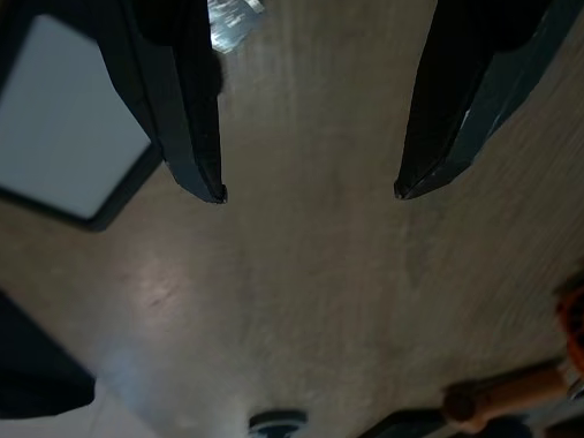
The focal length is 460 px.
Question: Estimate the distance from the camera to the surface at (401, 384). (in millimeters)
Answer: 436 mm.

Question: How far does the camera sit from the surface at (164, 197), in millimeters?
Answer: 209 mm.

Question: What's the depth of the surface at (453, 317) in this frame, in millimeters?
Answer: 339 mm.

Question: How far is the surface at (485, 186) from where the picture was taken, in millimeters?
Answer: 231 mm.

